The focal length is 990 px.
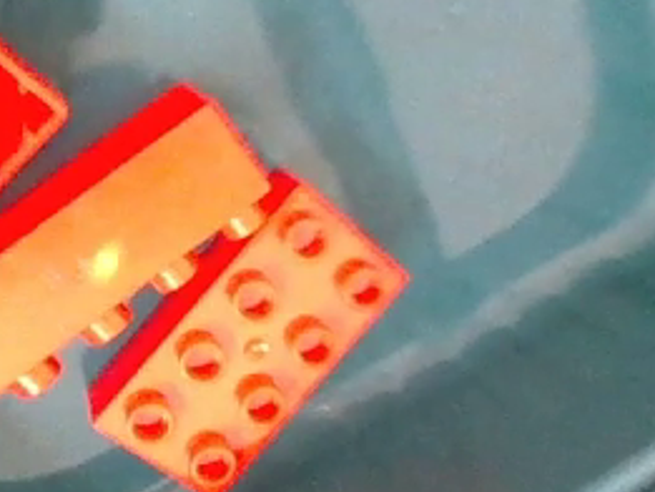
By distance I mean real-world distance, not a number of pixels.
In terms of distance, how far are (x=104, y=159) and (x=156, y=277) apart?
23 millimetres

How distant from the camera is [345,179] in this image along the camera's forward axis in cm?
22.3

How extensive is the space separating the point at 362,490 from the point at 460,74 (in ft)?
0.311

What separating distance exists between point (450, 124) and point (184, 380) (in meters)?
0.082

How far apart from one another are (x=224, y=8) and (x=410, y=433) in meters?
0.098

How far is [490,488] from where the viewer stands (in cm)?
19.7

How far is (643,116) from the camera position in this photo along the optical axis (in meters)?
0.236

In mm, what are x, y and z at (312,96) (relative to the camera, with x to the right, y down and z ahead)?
(-2, -31, 217)

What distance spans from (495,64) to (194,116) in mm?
79

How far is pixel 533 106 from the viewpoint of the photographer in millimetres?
230

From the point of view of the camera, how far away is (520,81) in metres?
0.228

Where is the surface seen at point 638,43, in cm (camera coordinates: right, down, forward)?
(7.3, -4.8, 23.2)

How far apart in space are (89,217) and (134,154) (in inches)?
0.52

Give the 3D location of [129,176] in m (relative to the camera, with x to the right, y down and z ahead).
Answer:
(-0.033, -0.011, 0.178)

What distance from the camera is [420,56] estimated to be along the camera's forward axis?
22.1cm

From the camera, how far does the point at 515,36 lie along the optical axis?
0.225 metres

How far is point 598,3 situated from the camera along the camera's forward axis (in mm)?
227

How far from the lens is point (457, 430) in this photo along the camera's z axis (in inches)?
8.55
